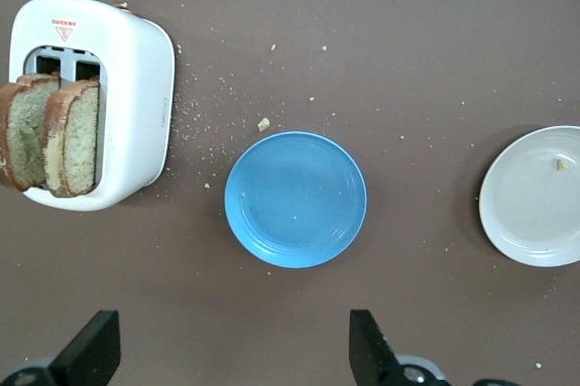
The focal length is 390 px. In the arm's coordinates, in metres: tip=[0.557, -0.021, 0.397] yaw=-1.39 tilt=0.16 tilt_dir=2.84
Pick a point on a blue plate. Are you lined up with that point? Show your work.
Blue plate: pixel (296, 191)
Spot straight below the gripper: (273, 151)
Error right in the image ≈ 0.032 m
Error up in the image ≈ -0.060 m
Image right, in the arm's axes = (cos(yaw), sin(yaw)) = (cos(-1.39), sin(-1.39)) = (0.180, -0.984)
Image up, in the arm's axes = (-sin(yaw), cos(yaw)) = (0.984, 0.180)
Move = error right × image right + error up × image up = 0.032 × (0.180, -0.984) + (-0.060) × (0.984, 0.180) = (-0.053, -0.042) m
Target = tip + move = (0.557, -0.021) + (-0.053, -0.042) = (0.504, -0.063) m
Length of the move = √((-0.053)² + (-0.042)²) = 0.068 m
Lined up (within 0.02 m)? 0.068 ≥ 0.02, so no
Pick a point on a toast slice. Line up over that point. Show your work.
Toast slice: pixel (16, 111)
Spot straight below the gripper: (273, 151)
Error right in the image ≈ -0.218 m
Error up in the image ≈ 0.075 m
Image right, in the arm's axes = (cos(yaw), sin(yaw)) = (cos(-1.39), sin(-1.39)) = (0.180, -0.984)
Image up, in the arm's axes = (-sin(yaw), cos(yaw)) = (0.984, 0.180)
Move = error right × image right + error up × image up = -0.218 × (0.180, -0.984) + 0.075 × (0.984, 0.180) = (0.035, 0.228) m
Target = tip + move = (0.557, -0.021) + (0.035, 0.228) = (0.592, 0.207) m
Length of the move = √(0.035² + 0.228²) = 0.231 m
Lined up already (within 0.02 m)? 0.231 ≥ 0.02, so no
